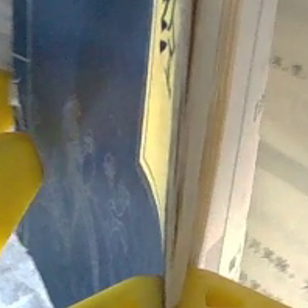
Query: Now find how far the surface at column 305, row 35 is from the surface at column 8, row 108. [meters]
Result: Just about 0.110 m.
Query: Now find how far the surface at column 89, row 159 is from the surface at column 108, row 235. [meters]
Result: Just about 0.022 m.
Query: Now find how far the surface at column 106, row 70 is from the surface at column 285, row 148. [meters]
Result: Just about 0.050 m.
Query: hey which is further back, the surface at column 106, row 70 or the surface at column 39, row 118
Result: The surface at column 39, row 118.
